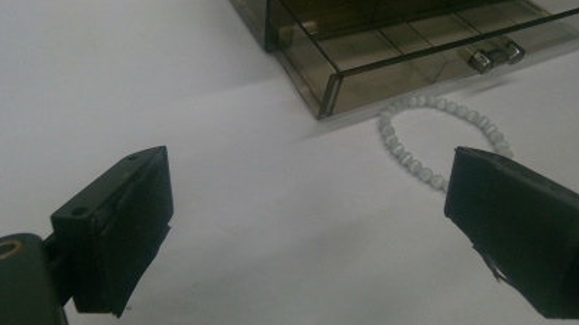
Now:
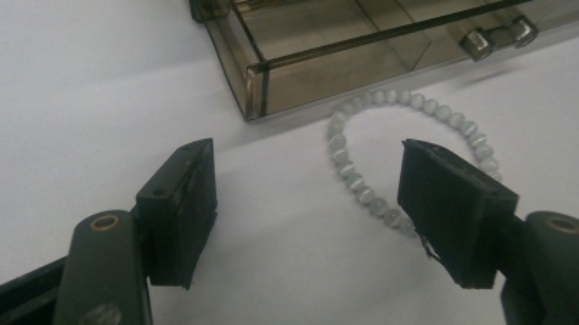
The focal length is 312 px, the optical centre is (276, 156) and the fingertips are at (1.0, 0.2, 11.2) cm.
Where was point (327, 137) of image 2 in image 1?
[379, 129]
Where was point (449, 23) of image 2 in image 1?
[458, 47]
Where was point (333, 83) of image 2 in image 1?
[377, 92]
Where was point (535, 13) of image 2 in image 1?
[520, 40]
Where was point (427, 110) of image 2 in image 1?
[450, 110]
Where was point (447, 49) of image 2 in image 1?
[458, 67]
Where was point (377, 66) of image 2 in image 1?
[408, 80]
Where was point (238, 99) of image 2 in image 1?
[309, 104]
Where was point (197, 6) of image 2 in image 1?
[268, 40]
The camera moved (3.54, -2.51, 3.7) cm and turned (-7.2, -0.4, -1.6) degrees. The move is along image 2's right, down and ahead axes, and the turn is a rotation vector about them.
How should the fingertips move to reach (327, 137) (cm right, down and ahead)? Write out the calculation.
Match in image 1: (379, 129)
Lens distortion: small
Corrected for the turn = (379, 129) rotated by (7.2, 0.4, 1.6) degrees = (385, 92)
Parallax in x = 385 - 327 = 58 px
Pixels from centre = 385 - 276 = 109 px
Depth = (focal length × move right - pixels from centre × move ahead) / parallax = (312 × 3.54 - 109 × 3.7) / 58 = (1104.48 - 403.3) / 58 = 701.18 / 58 = 12.1 cm
Right of the camera = (x - centre x) × depth / focal length = (327 - 276) × 12.1 / 312 = 2.0 cm
Down from the camera = (y - centre y) × depth / focal length = (137 - 156) × 12.1 / 312 = -0.7 cm
Offset = (right, down, depth) - fingertips = (2.0, -0.7, 12.1) - (1.0, 0.2, 11.2) = (1.0, -0.9, 0.9) cm
Would closing now pinch that exact spot? maybe
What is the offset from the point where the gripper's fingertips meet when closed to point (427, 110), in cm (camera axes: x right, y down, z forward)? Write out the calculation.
Match in image 1: (450, 110)
Lens distortion: small
Corrected for the turn = (450, 110) rotated by (7.2, 0.4, 1.6) degrees = (459, 74)
Parallax in y = 74 - 110 = -36 px
Pixels from centre = 74 - 156 = -82 px
Depth = (focal length × move down - pixels from centre × move ahead) / parallax = (312 × (-2.51) - (-82) × 3.7) / (-36) = (-783.12 - (-303.4)) / (-36) = -479.72 / (-36) = 13.3 cm
Right of the camera = (x - centre x) × depth / focal length = (427 - 276) × 13.3 / 312 = 6.4 cm
Down from the camera = (y - centre y) × depth / focal length = (110 - 156) × 13.3 / 312 = -2.0 cm
Offset = (right, down, depth) - fingertips = (6.4, -2.0, 13.3) - (1.0, 0.2, 11.2) = (5.4, -2.2, 2.1) cm
Would closing now pinch that exact spot? no
